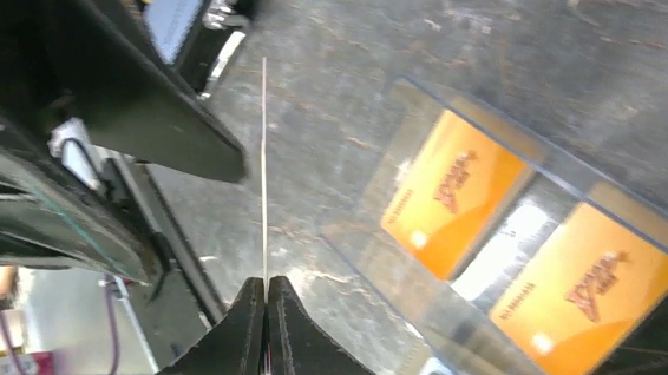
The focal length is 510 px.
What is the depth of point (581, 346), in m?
0.23
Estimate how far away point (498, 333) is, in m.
0.27
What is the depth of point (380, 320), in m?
0.33
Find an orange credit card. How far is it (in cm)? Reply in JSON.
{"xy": [596, 278], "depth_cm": 22.9}
